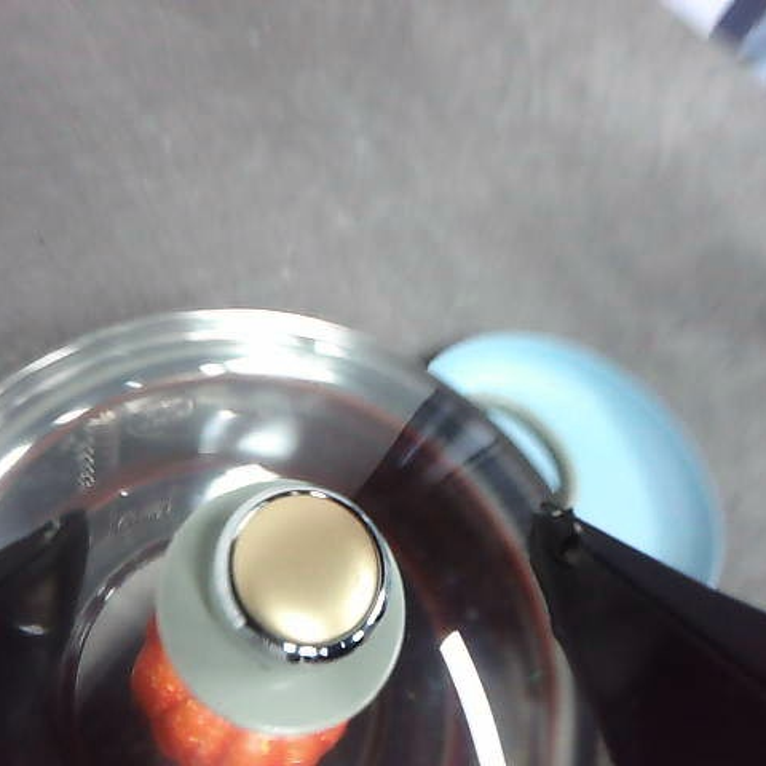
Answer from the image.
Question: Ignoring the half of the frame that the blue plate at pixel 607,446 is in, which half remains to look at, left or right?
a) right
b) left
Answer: b

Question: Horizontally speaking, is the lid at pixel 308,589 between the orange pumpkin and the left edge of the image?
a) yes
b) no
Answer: b

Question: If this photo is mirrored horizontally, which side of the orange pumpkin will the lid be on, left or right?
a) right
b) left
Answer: b

